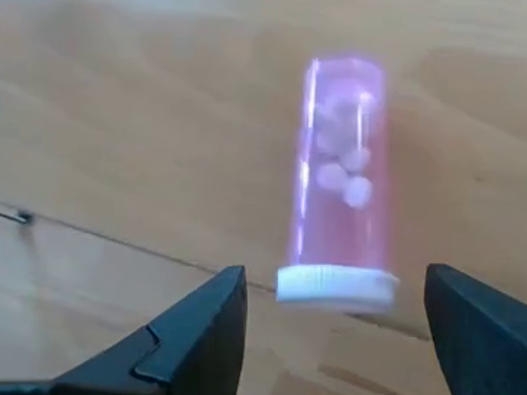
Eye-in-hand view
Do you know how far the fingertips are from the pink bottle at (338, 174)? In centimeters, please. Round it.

3

